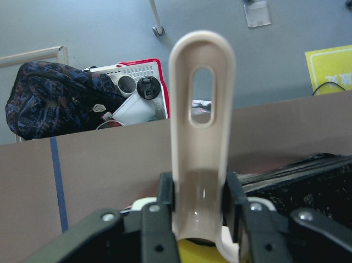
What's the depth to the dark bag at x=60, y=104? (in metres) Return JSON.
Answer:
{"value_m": 0.97}
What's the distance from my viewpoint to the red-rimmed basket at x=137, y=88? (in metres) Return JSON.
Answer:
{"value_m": 1.04}
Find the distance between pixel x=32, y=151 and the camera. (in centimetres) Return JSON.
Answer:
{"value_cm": 36}
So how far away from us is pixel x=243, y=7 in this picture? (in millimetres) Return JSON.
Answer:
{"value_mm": 1294}
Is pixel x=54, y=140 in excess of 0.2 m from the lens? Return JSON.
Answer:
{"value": true}
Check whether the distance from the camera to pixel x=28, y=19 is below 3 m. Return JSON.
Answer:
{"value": true}
